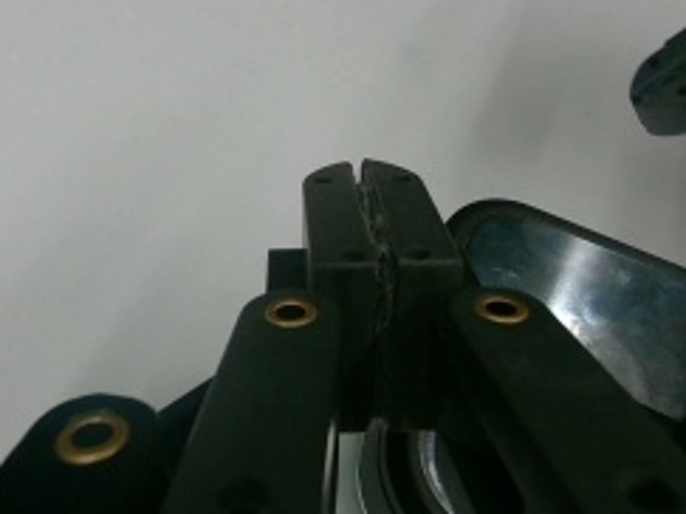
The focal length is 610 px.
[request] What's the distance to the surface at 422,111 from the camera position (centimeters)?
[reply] 26.7
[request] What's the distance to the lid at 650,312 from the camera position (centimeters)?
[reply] 11.9
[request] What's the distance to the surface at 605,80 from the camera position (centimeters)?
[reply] 31.0
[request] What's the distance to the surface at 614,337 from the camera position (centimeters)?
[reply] 11.7
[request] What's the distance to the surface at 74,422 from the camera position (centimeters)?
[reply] 6.2
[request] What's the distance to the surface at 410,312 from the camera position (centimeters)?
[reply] 8.5
